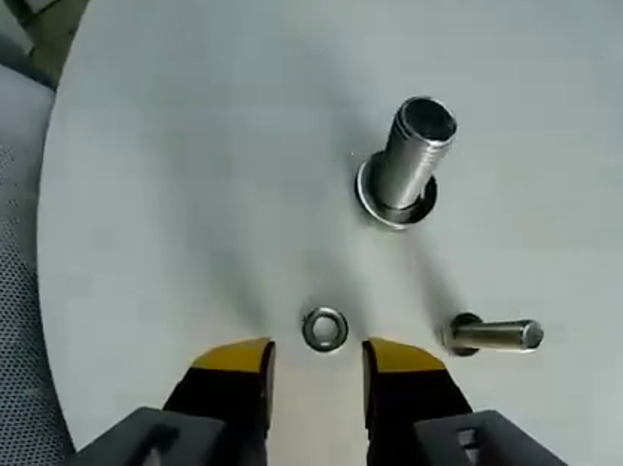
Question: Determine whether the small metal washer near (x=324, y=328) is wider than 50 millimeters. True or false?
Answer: false

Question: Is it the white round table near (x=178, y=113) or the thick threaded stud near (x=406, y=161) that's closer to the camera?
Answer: the thick threaded stud

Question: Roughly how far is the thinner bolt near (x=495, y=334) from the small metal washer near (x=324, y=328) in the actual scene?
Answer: ~7.1 centimeters

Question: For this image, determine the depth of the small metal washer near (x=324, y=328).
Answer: ~12.8 centimeters

